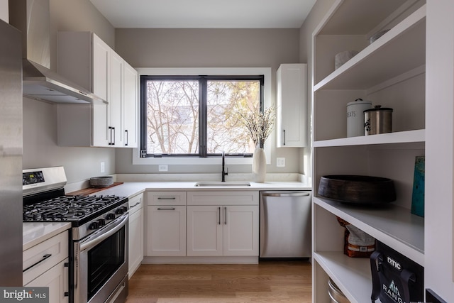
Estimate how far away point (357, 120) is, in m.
1.210
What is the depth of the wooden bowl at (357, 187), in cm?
115.4
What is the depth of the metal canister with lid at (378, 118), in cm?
103.2
